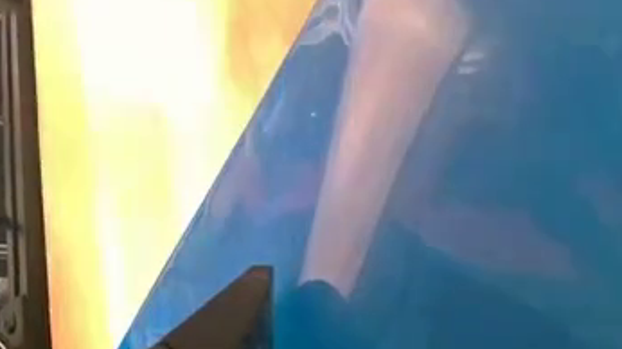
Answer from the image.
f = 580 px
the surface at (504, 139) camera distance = 109 mm
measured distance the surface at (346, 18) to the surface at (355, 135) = 29 mm
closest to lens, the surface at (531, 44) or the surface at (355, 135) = the surface at (531, 44)
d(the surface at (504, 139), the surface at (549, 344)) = 48 mm
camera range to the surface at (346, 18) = 140 mm
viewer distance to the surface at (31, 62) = 267 mm
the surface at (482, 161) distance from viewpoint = 111 mm
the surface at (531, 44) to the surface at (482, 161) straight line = 23 mm
